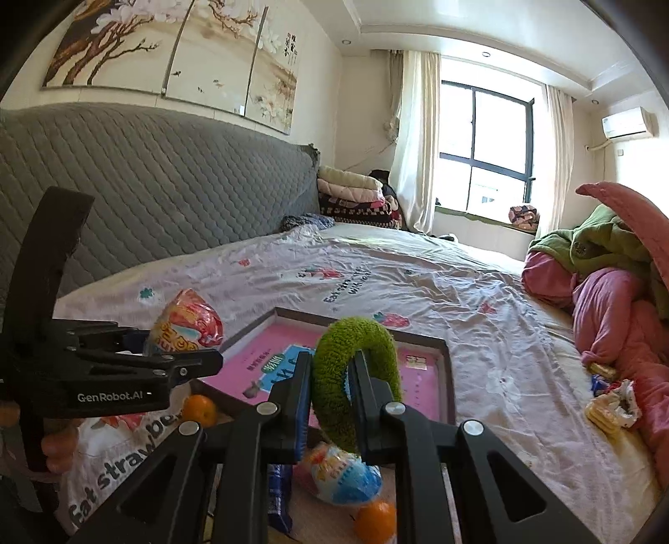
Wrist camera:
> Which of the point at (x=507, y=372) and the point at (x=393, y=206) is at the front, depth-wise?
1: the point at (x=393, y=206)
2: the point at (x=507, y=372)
2: the point at (x=507, y=372)
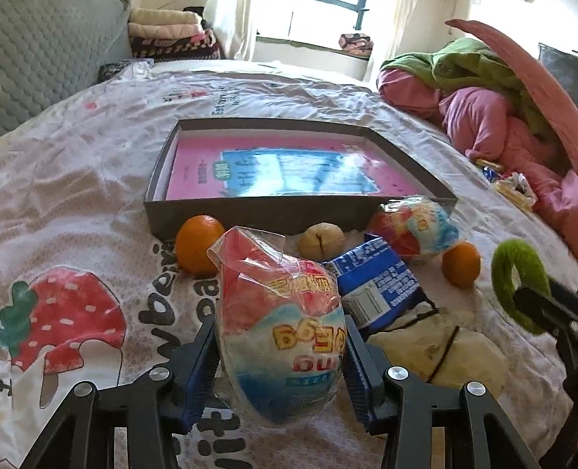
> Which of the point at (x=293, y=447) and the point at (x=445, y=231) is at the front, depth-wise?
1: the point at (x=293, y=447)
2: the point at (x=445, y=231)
1: the point at (x=293, y=447)
